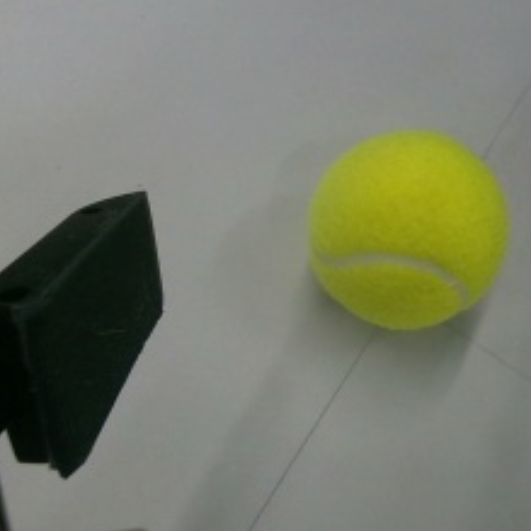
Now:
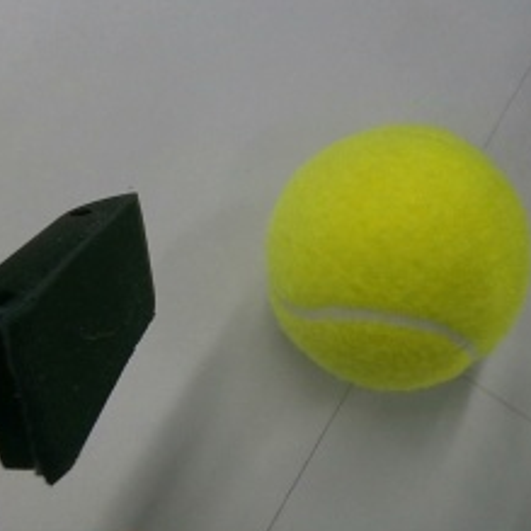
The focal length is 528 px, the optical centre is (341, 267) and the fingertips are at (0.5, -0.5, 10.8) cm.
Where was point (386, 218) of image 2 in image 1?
[397, 188]
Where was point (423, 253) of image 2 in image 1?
[423, 212]
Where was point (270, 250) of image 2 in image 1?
[311, 221]
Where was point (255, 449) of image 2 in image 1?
[296, 380]
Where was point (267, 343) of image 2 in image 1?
[307, 300]
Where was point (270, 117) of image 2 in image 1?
[307, 133]
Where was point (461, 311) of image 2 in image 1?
[452, 255]
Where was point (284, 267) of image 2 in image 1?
[322, 229]
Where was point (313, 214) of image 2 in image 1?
[344, 189]
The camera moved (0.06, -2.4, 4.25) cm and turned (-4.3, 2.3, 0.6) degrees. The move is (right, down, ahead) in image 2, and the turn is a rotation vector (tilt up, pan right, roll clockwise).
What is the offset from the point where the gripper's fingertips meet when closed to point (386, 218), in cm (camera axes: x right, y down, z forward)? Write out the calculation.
In image 1: (397, 188)
Lens distortion: small
Without the rotation = (397, 188) rotated by (4.3, -2.3, -0.6) degrees = (375, 147)
Shift in y = 147 - 218 = -71 px
Pixels from centre = 147 - 267 = -120 px
Depth = (focal length * move down - pixels from centre * move ahead) / shift = (528 * (-2.4) - (-120) * 4.25) / (-71) = (-1267.2 - (-510)) / (-71) = -757.2 / (-71) = 10.7 cm
Right of the camera = (x - centre x) * depth / focal length = (386 - 341) * 10.7 / 528 = 0.9 cm
Down from the camera = (y - centre y) * depth / focal length = (218 - 267) * 10.7 / 528 = -1.0 cm
From the fingertips = (right, down, depth) - fingertips = (0.9, -1.0, 10.7) - (0.5, -0.5, 10.8) = (0.4, -0.5, -0.1) cm
Would the fingertips close on that exact spot? yes
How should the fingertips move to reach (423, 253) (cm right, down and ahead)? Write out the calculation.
In image 1: (423, 212)
Lens distortion: small
Without the rotation = (423, 212) rotated by (4.3, -2.3, -0.6) degrees = (401, 171)
Shift in y = 171 - 253 = -82 px
Pixels from centre = 171 - 267 = -96 px
Depth = (focal length * move down - pixels from centre * move ahead) / shift = (528 * (-2.4) - (-96) * 4.25) / (-82) = (-1267.2 - (-408)) / (-82) = -859.2 / (-82) = 10.5 cm
Right of the camera = (x - centre x) * depth / focal length = (423 - 341) * 10.5 / 528 = 1.6 cm
Down from the camera = (y - centre y) * depth / focal length = (253 - 267) * 10.5 / 528 = -0.3 cm
From the fingertips = (right, down, depth) - fingertips = (1.6, -0.3, 10.5) - (0.5, -0.5, 10.8) = (1.1, 0.2, -0.3) cm
Would the fingertips close on that exact spot? yes
